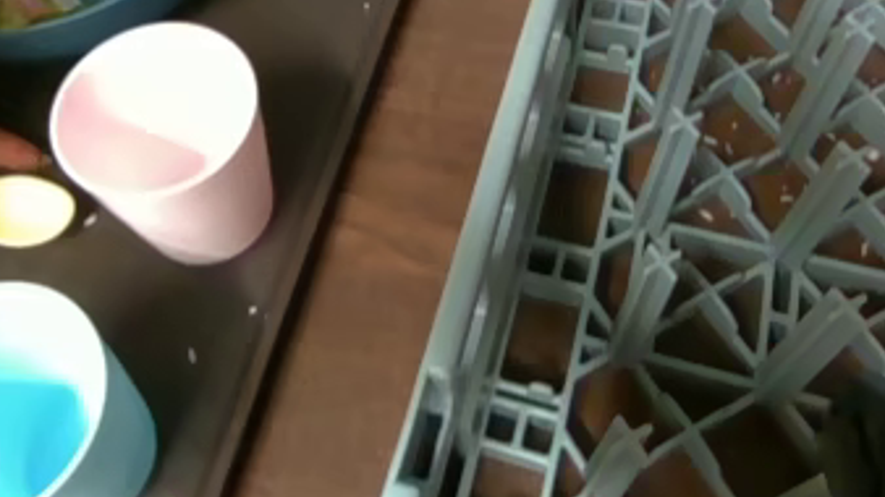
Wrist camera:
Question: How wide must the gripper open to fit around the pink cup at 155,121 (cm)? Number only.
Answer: 7.0

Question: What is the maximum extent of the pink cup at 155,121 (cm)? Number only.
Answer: 9.9

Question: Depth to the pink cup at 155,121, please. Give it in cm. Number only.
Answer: 34.9

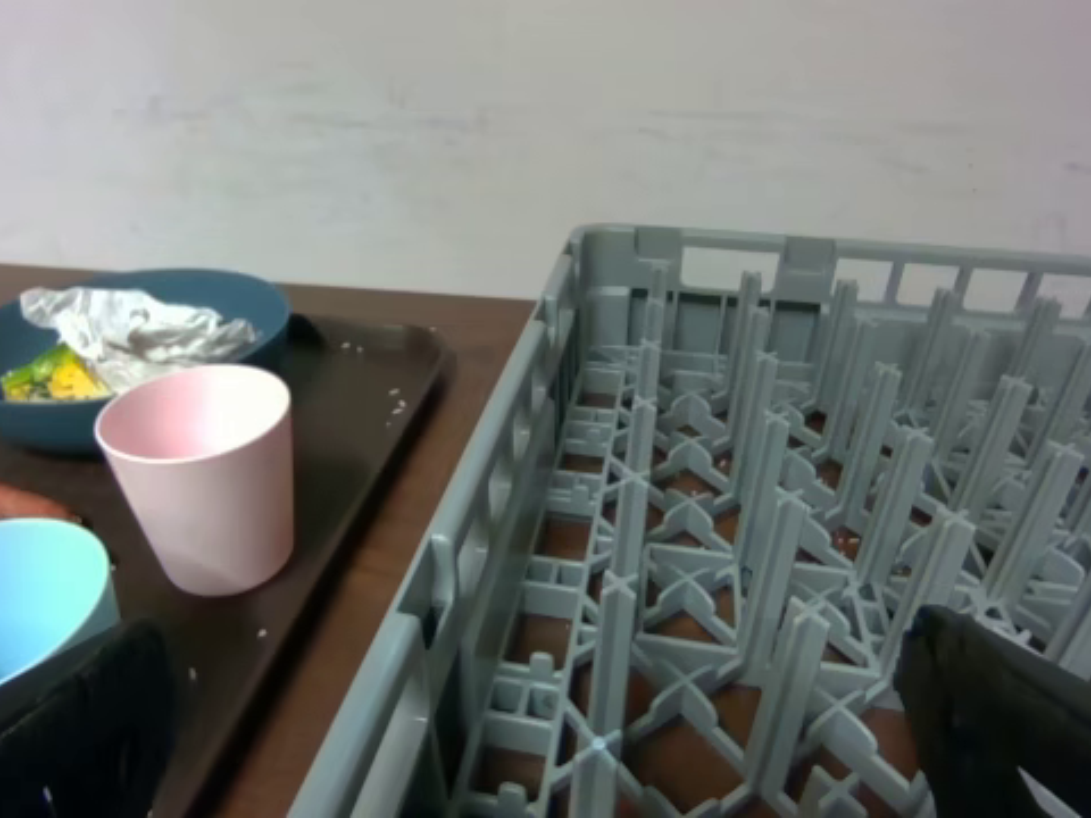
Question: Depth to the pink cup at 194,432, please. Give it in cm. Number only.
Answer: 33.6

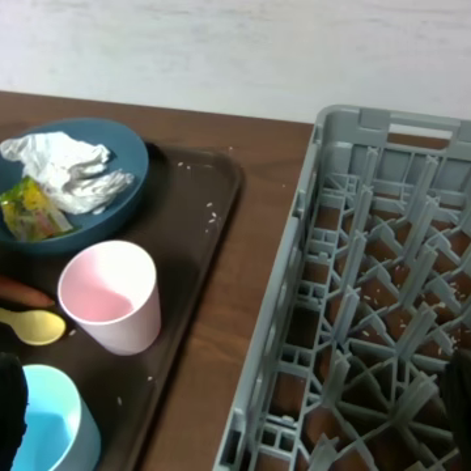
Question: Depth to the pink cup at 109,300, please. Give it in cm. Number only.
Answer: 37.5

